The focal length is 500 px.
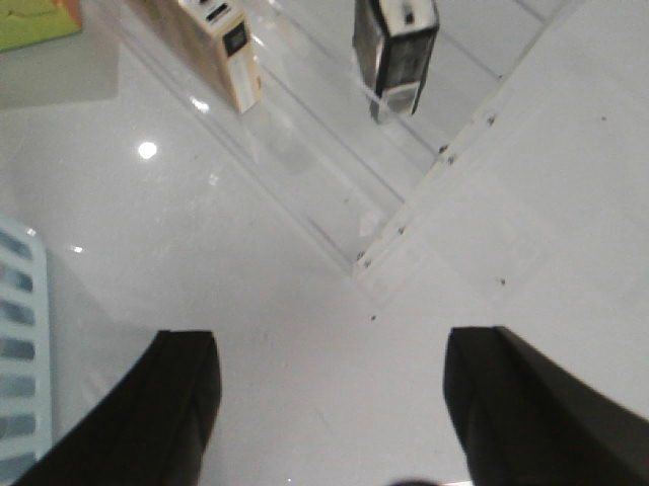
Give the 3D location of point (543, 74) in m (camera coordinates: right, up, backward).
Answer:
(0.166, 0.118, -0.378)

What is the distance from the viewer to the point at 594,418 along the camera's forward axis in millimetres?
76

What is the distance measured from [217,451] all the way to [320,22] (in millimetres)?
315

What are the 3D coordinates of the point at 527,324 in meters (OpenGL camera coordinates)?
(0.133, -0.060, -0.324)

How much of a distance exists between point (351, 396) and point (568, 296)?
0.16 metres

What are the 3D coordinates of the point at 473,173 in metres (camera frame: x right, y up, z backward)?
(0.107, 0.041, -0.355)

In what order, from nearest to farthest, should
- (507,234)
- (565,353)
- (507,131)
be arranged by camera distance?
1. (565,353)
2. (507,234)
3. (507,131)

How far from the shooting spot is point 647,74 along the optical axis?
0.38m

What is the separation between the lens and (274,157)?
14.15 inches

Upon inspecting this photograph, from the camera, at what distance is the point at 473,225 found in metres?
0.34

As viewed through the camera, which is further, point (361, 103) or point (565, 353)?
point (361, 103)

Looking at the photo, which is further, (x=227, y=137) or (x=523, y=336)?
(x=227, y=137)

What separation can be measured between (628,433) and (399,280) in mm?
260

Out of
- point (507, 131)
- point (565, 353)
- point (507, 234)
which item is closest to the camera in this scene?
point (565, 353)

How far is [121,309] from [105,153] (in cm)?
11.4

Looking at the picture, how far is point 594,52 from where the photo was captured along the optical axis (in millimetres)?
384

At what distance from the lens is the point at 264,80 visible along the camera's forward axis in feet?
1.24

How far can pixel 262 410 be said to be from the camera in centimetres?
31.1

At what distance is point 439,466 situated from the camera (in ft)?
0.99

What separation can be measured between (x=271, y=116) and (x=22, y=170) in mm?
179

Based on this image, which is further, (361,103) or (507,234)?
(361,103)

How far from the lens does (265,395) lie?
1.029ft

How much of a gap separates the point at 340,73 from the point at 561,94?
0.540 ft
